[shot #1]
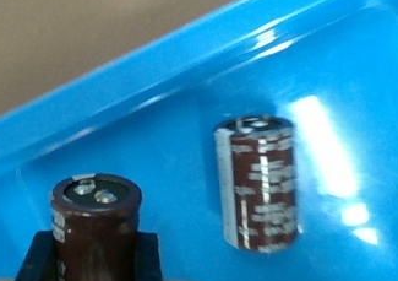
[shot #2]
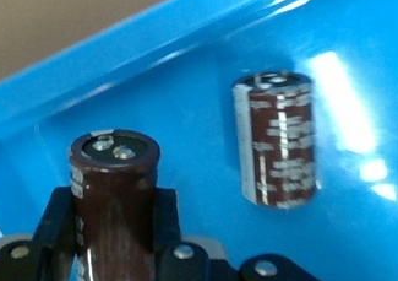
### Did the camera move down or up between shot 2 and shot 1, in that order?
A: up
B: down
A

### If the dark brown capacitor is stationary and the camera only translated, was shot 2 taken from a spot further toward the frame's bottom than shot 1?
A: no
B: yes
B

